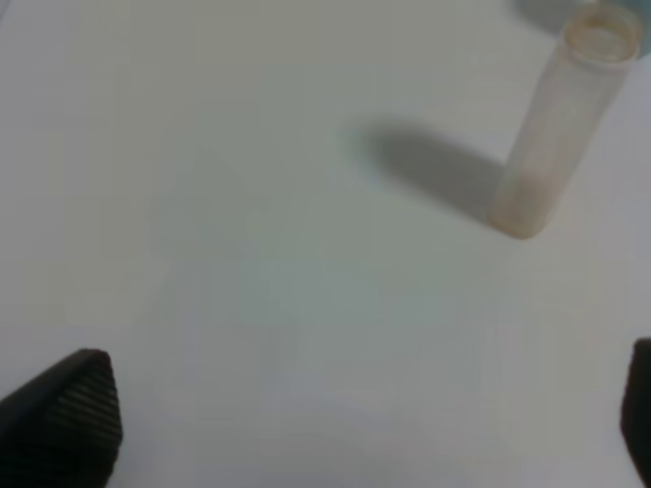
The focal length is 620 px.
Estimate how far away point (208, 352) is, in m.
0.34
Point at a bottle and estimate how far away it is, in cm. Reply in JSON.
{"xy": [597, 48], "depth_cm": 29.1}
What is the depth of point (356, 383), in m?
0.33
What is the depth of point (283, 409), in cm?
32.5
